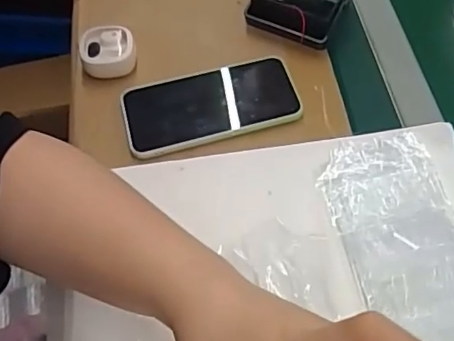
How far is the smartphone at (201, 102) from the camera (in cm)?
49.1
